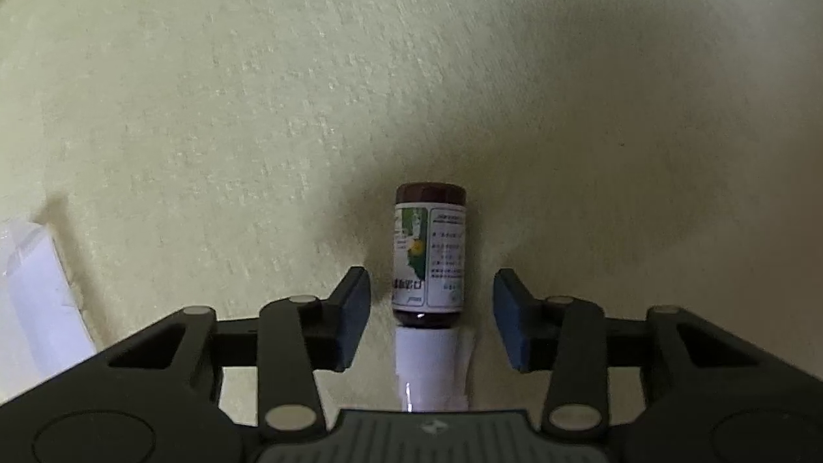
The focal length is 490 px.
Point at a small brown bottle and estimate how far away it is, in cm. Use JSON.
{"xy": [431, 209], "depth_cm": 14.8}
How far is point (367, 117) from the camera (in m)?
0.183
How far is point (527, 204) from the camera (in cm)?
17.6
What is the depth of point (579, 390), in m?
0.069
